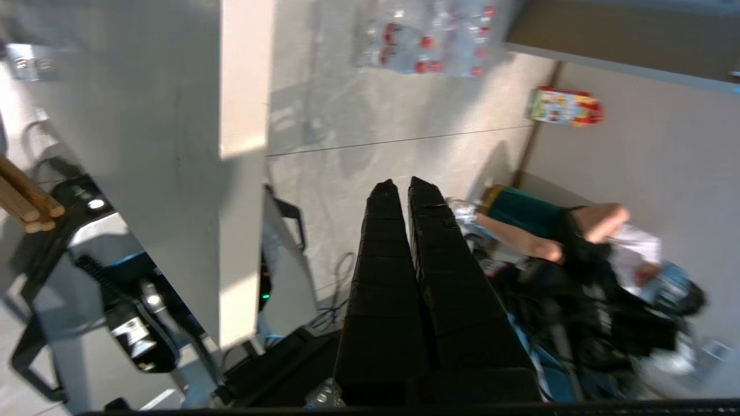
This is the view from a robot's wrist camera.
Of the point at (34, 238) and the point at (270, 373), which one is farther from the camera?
the point at (34, 238)
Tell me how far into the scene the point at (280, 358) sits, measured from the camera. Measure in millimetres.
roughly 553 mm
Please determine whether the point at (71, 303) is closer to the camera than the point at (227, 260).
no
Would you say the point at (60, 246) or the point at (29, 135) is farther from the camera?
the point at (29, 135)
